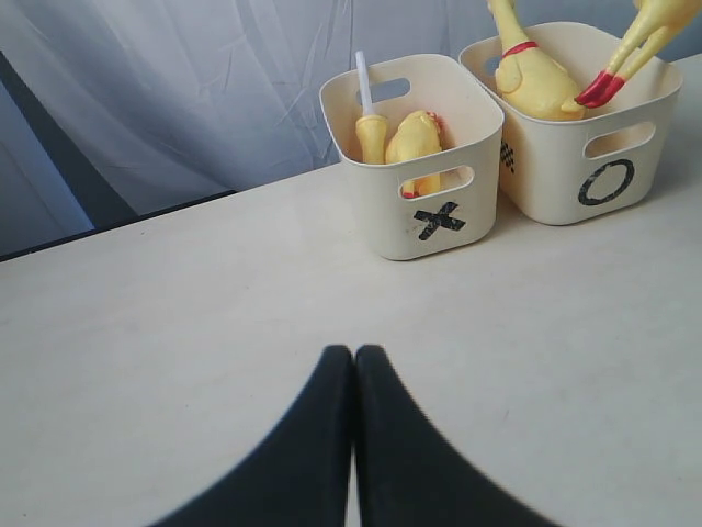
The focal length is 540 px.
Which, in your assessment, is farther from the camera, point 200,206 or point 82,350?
point 200,206

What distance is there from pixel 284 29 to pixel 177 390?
1.776 feet

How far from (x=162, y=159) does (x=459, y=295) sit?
2.256 ft

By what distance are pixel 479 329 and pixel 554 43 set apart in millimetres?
428

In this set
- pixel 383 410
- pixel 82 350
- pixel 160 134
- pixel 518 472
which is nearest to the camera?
pixel 383 410

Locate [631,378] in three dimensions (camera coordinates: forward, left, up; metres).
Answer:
(0.476, -0.246, -0.121)

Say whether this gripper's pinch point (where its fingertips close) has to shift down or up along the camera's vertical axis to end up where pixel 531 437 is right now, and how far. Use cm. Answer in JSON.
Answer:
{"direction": "down", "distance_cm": 13.2}

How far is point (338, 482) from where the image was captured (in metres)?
0.07

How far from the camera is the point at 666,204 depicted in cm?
63.5

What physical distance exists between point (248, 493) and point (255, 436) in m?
0.46

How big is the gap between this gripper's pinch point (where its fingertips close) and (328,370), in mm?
20

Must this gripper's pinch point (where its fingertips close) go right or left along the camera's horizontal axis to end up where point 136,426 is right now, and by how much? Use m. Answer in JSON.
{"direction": "left", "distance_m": 0.208}

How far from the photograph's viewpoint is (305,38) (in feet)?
2.72

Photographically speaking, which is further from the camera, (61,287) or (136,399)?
(61,287)

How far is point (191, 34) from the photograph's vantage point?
2.652ft

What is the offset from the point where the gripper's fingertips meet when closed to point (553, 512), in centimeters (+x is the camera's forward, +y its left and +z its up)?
(28.7, -15.0, -17.1)

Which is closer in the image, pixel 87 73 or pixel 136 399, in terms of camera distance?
pixel 136 399

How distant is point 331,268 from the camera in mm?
649

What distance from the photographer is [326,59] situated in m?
0.85

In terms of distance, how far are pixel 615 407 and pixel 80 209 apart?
1051mm

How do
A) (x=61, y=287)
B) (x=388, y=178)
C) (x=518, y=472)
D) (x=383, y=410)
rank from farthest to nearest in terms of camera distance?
(x=61, y=287) > (x=388, y=178) > (x=518, y=472) > (x=383, y=410)

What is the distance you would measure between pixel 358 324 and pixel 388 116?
323 mm

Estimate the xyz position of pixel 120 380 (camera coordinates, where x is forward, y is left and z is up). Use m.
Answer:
(0.575, 0.243, -0.149)

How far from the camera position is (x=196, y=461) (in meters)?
0.49

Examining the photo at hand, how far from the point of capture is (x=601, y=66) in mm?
691

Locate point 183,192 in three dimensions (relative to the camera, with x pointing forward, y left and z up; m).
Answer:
(1.102, 0.338, 0.094)

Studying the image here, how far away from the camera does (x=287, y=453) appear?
0.07 metres
